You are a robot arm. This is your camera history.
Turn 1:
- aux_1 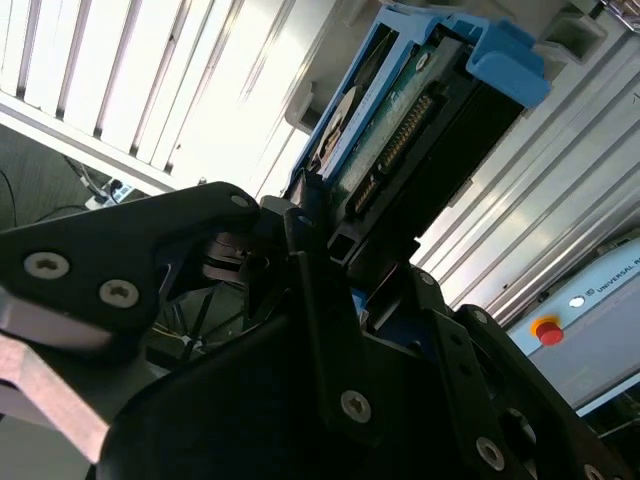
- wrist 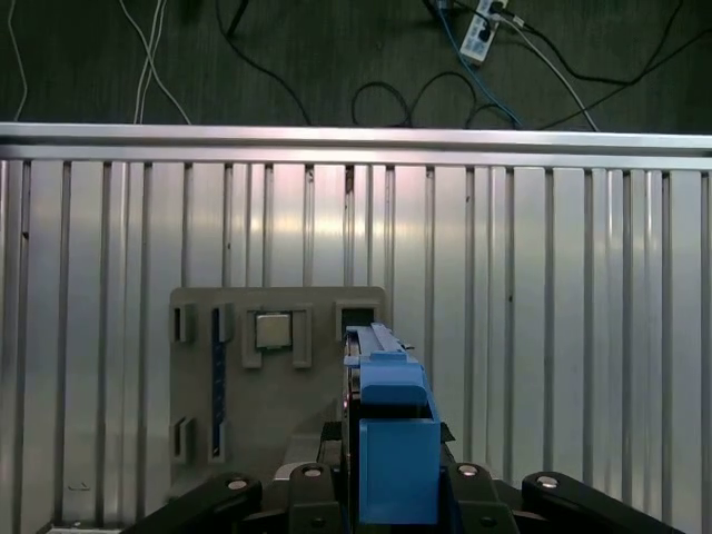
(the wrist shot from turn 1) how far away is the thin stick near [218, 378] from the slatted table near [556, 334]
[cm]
33.2cm
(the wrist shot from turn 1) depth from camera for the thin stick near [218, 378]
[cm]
41.5cm
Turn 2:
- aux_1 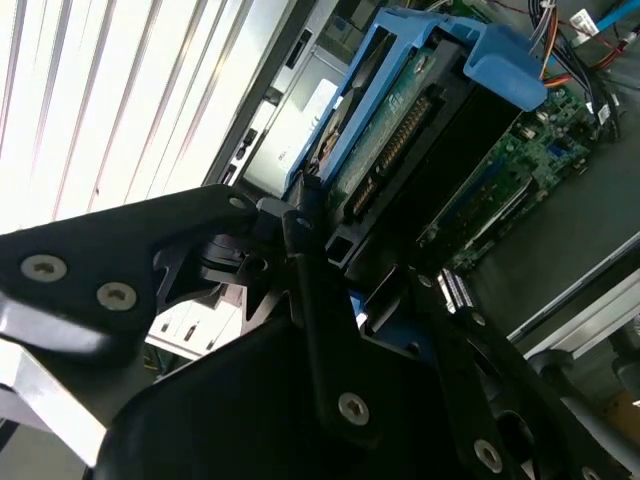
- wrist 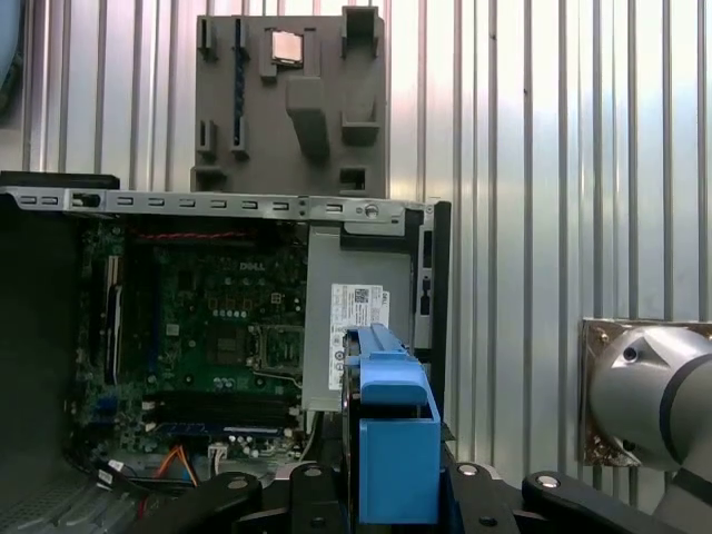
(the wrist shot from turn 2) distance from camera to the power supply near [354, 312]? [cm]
32.5cm
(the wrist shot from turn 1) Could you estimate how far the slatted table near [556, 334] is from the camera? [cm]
43.7cm
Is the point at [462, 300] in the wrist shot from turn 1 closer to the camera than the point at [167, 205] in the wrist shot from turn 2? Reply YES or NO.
NO
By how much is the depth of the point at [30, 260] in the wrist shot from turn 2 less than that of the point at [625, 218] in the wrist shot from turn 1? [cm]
6.2cm
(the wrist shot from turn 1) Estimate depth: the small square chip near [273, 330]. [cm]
41.6cm
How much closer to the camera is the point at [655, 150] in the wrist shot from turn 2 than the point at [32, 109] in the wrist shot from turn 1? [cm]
79.8cm
